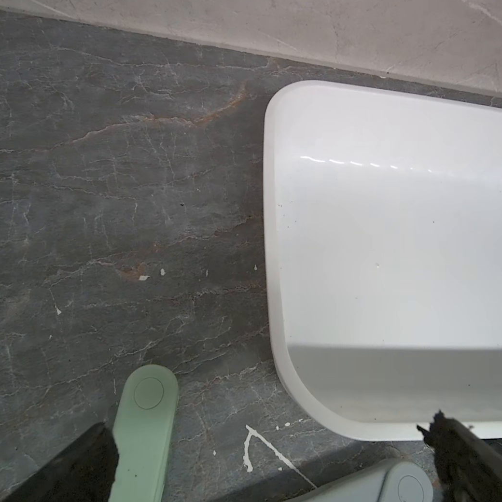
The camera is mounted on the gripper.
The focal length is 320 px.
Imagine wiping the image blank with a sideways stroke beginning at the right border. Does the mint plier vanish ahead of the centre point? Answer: No.
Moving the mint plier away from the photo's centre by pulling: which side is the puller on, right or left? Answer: Left.
